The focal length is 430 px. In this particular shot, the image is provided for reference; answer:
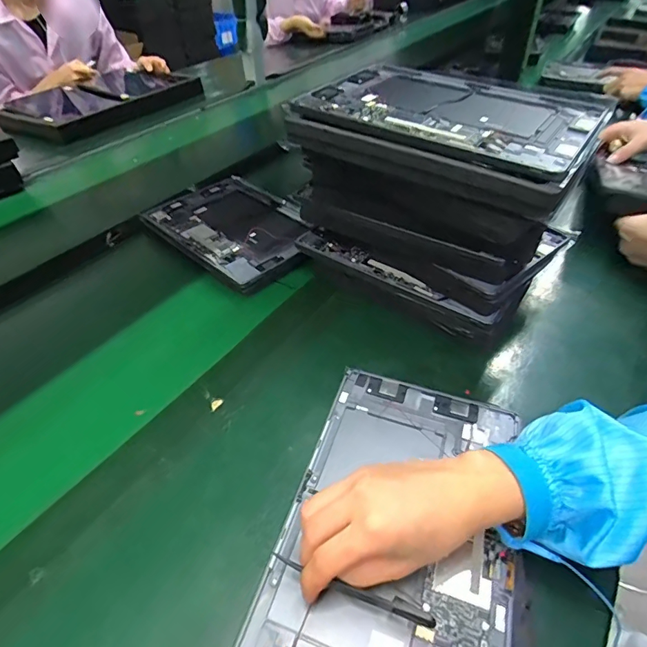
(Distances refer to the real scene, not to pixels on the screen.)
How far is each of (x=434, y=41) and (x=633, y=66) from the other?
478mm

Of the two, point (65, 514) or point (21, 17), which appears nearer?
point (65, 514)

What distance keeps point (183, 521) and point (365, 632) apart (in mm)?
164

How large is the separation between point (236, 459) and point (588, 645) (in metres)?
0.289

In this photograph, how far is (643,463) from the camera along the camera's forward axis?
0.969 feet

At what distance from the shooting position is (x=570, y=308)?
0.505 meters

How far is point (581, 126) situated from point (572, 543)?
0.338 metres

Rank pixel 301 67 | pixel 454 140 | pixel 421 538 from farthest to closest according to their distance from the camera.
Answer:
1. pixel 301 67
2. pixel 454 140
3. pixel 421 538

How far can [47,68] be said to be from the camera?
3.723 ft

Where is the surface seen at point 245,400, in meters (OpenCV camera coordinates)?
(-0.079, 0.078, 0.431)

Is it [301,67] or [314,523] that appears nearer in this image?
[314,523]

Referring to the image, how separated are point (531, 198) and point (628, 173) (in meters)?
0.360

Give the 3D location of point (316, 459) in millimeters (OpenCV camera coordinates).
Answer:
(-6, 117, 366)

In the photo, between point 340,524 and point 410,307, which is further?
point 410,307

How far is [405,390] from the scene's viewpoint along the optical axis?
41.6 cm

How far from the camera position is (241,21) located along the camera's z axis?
100.3cm

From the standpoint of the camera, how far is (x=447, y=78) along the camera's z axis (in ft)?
1.483

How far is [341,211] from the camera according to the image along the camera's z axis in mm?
488

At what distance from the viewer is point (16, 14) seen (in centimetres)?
103.9

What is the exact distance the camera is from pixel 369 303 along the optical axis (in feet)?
1.662

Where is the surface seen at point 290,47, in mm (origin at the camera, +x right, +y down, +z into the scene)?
(-102, -863, 1331)

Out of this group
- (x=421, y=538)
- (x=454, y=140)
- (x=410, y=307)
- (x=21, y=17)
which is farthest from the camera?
(x=21, y=17)

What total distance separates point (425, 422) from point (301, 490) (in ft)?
0.425
